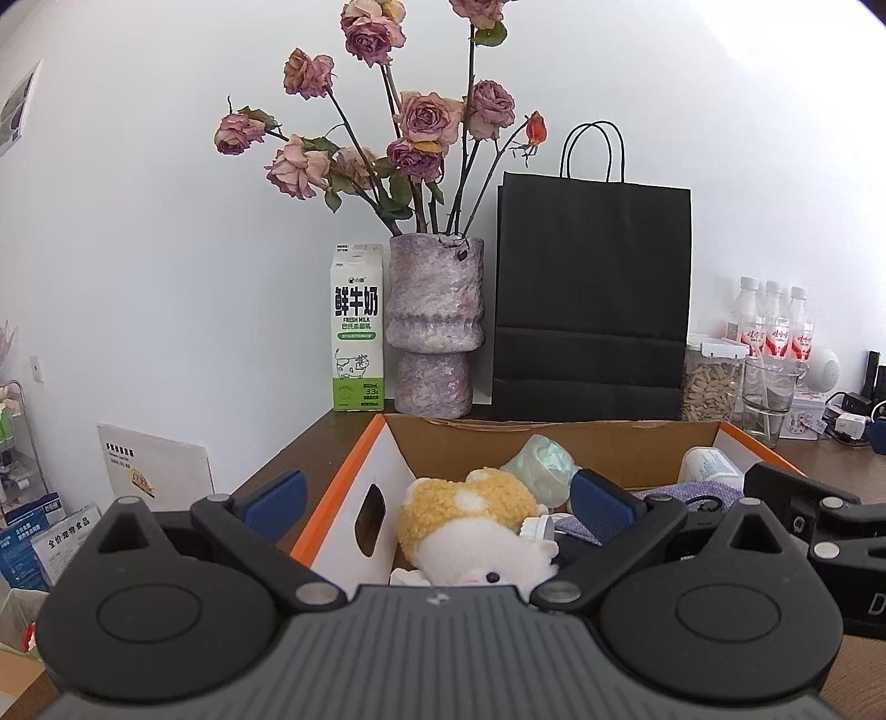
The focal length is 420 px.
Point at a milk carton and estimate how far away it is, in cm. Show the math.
Pixel: (357, 326)
Opposite edges: (356, 244), (358, 410)
Apparent size = sqrt((358 - 356)^2 + (410 - 244)^2) = 166 px
Actual size: about 23.3 cm
Depth = focal length * actual size / apparent size = 420 * 23.3 / 166 = 59.0 cm
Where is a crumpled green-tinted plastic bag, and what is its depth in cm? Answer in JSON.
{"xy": [539, 462], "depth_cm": 29.9}
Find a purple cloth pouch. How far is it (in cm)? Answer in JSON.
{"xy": [693, 492], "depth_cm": 23.1}
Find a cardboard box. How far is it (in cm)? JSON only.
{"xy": [556, 433], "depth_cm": 34.3}
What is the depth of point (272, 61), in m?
0.561
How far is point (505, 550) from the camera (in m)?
0.205
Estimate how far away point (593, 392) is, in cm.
50.5
